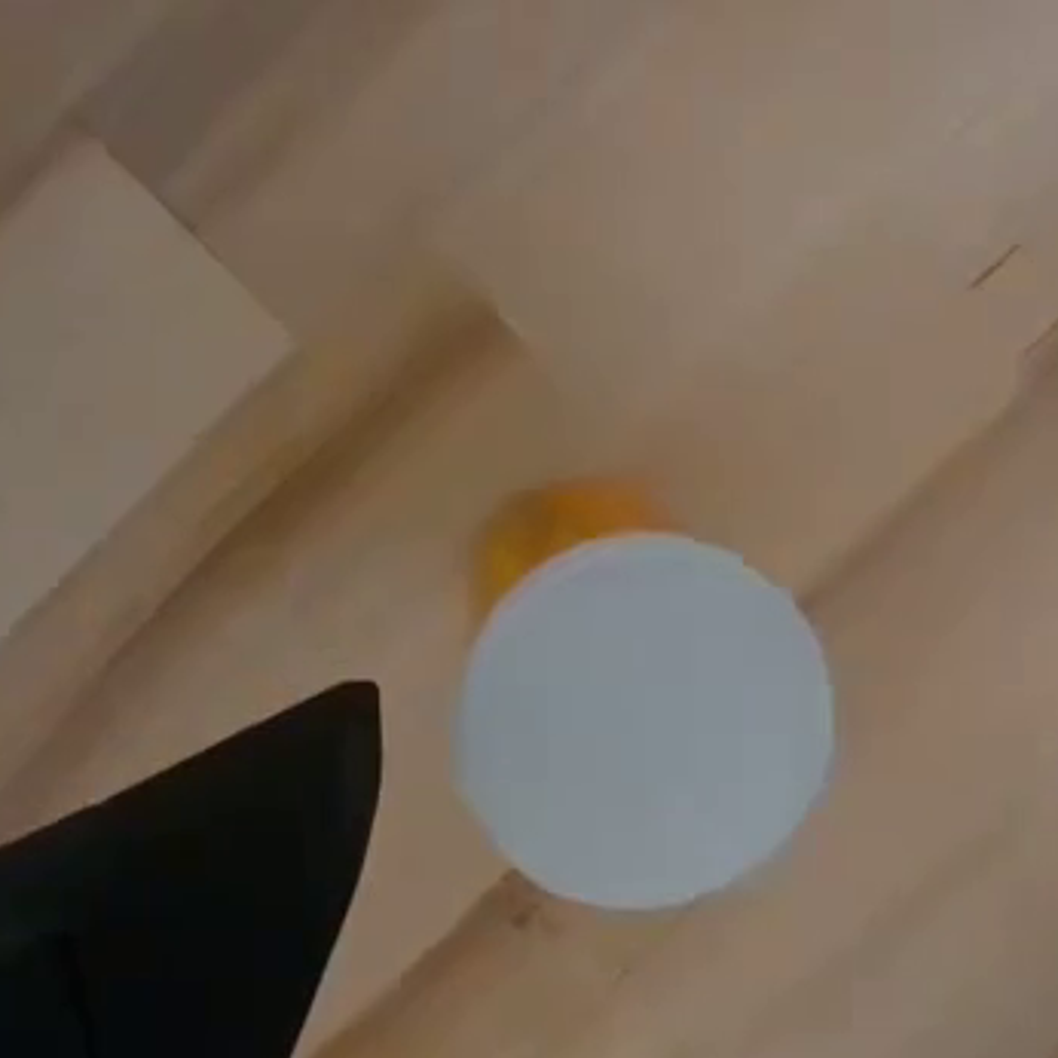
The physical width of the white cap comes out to 4 cm.
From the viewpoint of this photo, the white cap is 11 cm away.
